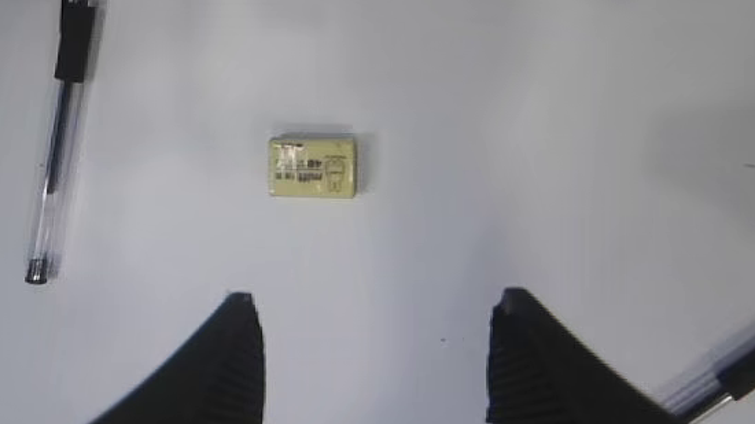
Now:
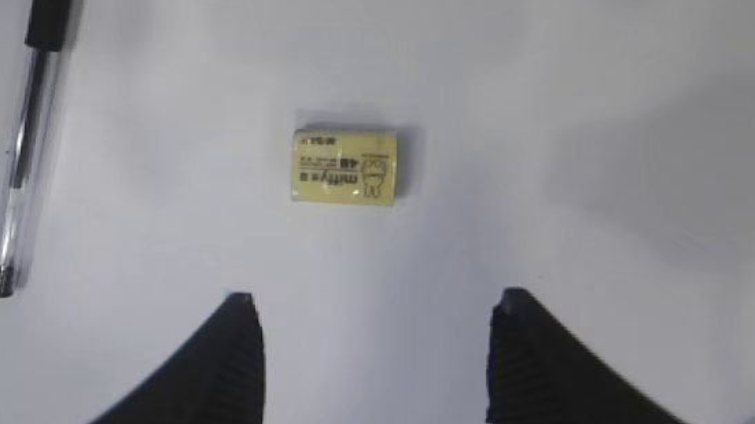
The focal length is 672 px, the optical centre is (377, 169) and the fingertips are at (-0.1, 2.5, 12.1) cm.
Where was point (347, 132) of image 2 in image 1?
[312, 138]
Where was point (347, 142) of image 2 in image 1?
[313, 146]
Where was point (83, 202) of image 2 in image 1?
[102, 204]
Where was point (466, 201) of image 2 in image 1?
[416, 194]
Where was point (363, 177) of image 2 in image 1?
[326, 175]
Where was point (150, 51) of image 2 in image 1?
[153, 80]
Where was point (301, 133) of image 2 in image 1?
[275, 141]
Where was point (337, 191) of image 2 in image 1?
[305, 187]
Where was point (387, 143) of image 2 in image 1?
[345, 146]
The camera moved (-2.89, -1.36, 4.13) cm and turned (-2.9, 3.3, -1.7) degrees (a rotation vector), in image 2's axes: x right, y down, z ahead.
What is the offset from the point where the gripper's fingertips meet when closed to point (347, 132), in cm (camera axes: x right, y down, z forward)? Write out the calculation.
In image 1: (312, 138)
Lens distortion: small
Without the rotation = (312, 138) rotated by (2.9, -3.3, 1.7) degrees = (274, 101)
Disparity in x = 274 - 347 = -73 px
Pixels from centre = 274 - 377 = -103 px
Depth = (focal length * move right - pixels from centre * move ahead) / disparity = (672 * (-2.89) - (-103) * 4.13) / (-73) = (-1942.08 - (-425.39)) / (-73) = -1516.69 / (-73) = 20.8 cm
Right of the camera = (x - centre x) * depth / focal length = (347 - 377) * 20.8 / 672 = -0.9 cm
Down from the camera = (y - centre y) * depth / focal length = (132 - 169) * 20.8 / 672 = -1.1 cm
Offset = (right, down, depth) - fingertips = (-0.9, -1.1, 20.8) - (-0.1, 2.5, 12.1) = (-0.8, -3.6, 8.7) cm
If I closed now, would that point be between the fingertips? no
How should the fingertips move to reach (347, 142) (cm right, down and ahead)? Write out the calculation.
In image 1: (313, 146)
Lens distortion: small
Without the rotation = (313, 146) rotated by (2.9, -3.3, 1.7) degrees = (275, 109)
Disparity in x = 275 - 347 = -72 px
Pixels from centre = 275 - 377 = -102 px
Depth = (focal length * move right - pixels from centre * move ahead) / disparity = (672 * (-2.89) - (-102) * 4.13) / (-72) = (-1942.08 - (-421.26)) / (-72) = -1520.82 / (-72) = 21.1 cm
Right of the camera = (x - centre x) * depth / focal length = (347 - 377) * 21.1 / 672 = -0.9 cm
Down from the camera = (y - centre y) * depth / focal length = (142 - 169) * 21.1 / 672 = -0.8 cm
Offset = (right, down, depth) - fingertips = (-0.9, -0.8, 21.1) - (-0.1, 2.5, 12.1) = (-0.8, -3.3, 9.0) cm
If I closed now, would that point be between the fingertips? no
